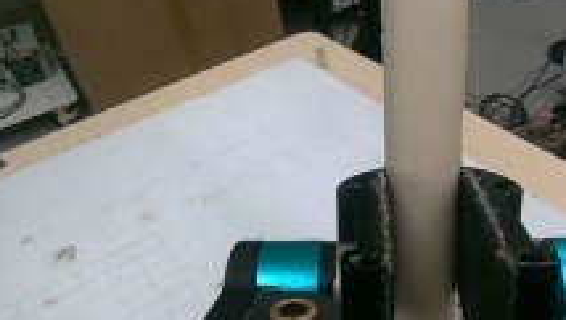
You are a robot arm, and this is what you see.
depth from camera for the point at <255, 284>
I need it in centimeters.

8.3 cm.

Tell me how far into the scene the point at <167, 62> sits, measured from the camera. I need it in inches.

84.0 in.

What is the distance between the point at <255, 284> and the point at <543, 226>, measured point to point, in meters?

0.395 m.

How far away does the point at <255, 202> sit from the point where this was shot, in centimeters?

52.4 cm.

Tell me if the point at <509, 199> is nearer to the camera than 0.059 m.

Nope.

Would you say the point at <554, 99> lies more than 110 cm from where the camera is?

Yep.

